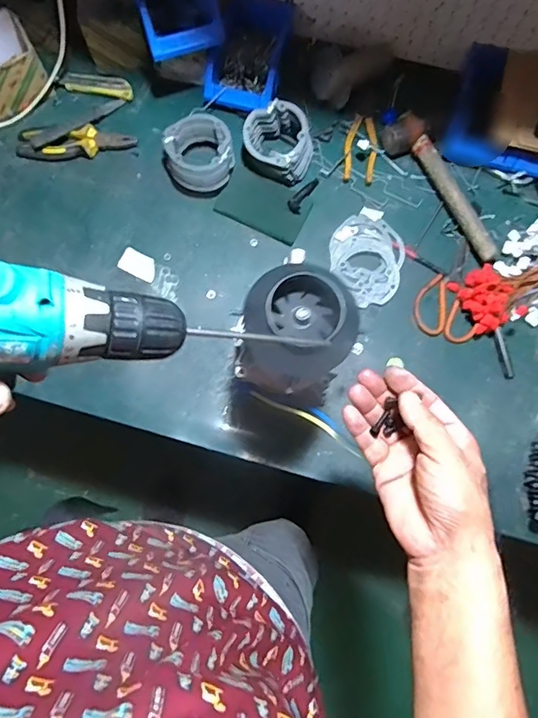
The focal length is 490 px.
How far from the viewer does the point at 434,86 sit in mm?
867

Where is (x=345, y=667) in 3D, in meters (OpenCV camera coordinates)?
(0.205, 0.830, 1.383)

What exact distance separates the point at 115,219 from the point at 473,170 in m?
0.606

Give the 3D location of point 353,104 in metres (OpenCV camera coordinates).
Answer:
(0.142, -0.431, 0.815)

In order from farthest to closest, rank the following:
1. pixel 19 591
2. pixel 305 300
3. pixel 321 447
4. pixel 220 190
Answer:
pixel 220 190
pixel 321 447
pixel 305 300
pixel 19 591

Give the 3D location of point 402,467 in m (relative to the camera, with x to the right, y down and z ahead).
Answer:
(0.112, 0.090, 0.422)

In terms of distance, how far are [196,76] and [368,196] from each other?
0.357 meters

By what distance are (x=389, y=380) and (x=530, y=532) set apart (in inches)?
18.12

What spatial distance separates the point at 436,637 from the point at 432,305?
1.719ft

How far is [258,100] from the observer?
2.647 ft

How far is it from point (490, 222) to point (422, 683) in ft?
2.282

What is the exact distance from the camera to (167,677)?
239 mm

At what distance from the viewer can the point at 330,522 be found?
149.1 cm

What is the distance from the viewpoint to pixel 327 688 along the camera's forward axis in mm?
1380

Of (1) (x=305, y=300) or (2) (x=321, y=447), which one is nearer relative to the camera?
(1) (x=305, y=300)

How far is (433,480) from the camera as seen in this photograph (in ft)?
1.233

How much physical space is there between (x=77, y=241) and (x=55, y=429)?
2.727 feet

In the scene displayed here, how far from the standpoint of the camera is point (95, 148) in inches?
31.56

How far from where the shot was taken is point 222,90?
0.794 m

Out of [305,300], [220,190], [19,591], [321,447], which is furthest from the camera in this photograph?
[220,190]

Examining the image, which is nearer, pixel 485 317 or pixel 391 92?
pixel 485 317

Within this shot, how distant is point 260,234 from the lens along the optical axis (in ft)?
2.625

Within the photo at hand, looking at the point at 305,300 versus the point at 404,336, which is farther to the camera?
the point at 404,336
